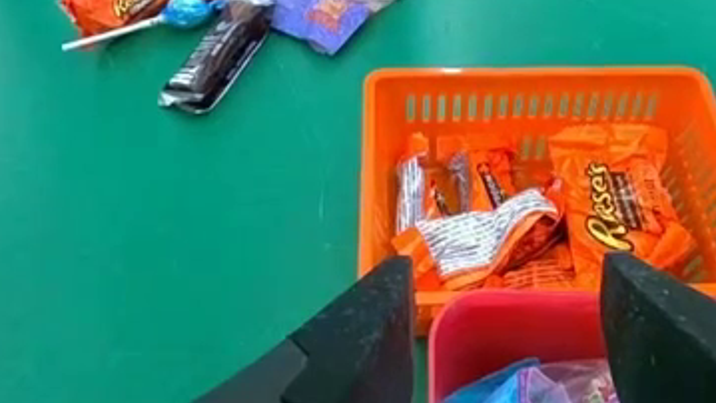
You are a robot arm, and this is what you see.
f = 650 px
**Let me know the depth of point [346, 36]. Give it in centimetres.**
37.1

**What's the depth of point [0, 106] in this frame, in centimetres?**
36.6

**Who's closer to the camera, point [292, 388] or point [515, 146]?**
point [292, 388]

**Work out how far point [358, 126] is from the camera's viewpoint. Give it in centimetres.**
34.3

**Depth to point [497, 140], please. Give it in centimetres.**
29.9

